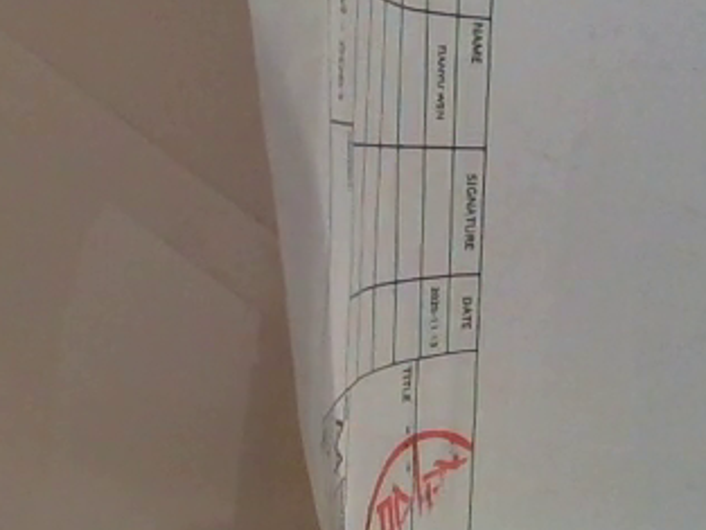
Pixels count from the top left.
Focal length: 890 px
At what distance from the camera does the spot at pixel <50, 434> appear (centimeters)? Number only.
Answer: 13.0
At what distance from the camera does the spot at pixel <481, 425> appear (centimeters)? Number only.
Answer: 11.7
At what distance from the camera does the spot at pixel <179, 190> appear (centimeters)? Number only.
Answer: 12.3
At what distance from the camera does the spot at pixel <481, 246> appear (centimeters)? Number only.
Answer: 11.4
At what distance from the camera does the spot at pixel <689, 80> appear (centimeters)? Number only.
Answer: 11.0
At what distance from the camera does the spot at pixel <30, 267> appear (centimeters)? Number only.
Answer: 12.7
